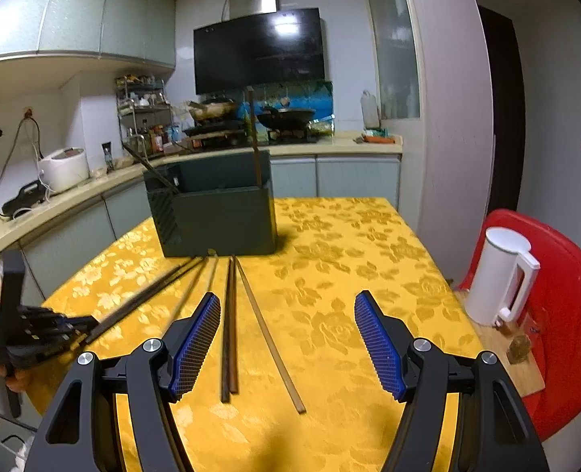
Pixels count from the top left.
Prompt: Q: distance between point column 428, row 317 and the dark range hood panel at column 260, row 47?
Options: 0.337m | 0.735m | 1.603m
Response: 1.603m

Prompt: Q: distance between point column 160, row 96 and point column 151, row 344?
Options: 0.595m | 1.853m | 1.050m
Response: 1.853m

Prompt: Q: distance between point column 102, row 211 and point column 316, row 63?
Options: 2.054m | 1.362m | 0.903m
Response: 1.362m

